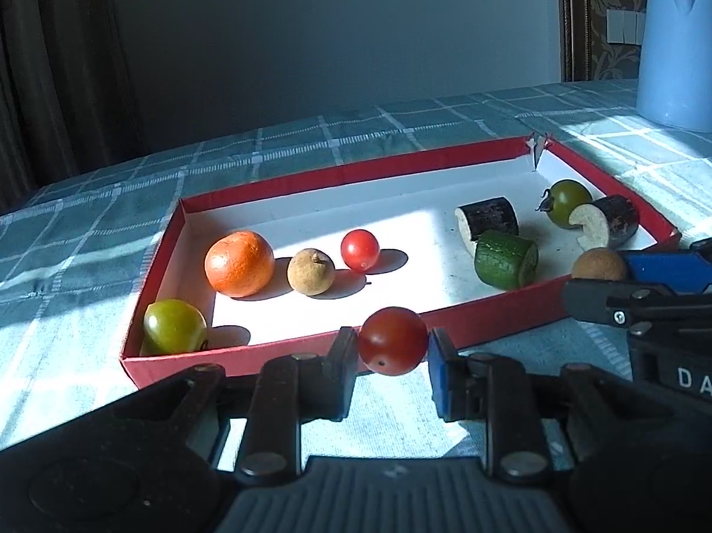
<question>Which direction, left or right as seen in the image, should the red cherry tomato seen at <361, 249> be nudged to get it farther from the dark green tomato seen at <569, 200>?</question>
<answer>left</answer>
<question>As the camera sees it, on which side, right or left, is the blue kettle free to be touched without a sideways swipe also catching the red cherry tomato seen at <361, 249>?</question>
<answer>right</answer>
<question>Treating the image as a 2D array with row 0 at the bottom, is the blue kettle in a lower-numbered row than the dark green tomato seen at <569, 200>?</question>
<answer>no</answer>
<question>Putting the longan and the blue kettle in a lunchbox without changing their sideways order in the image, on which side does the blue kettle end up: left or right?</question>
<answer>right</answer>
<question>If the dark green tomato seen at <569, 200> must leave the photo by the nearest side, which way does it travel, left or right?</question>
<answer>right</answer>
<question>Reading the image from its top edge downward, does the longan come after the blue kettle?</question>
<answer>yes</answer>
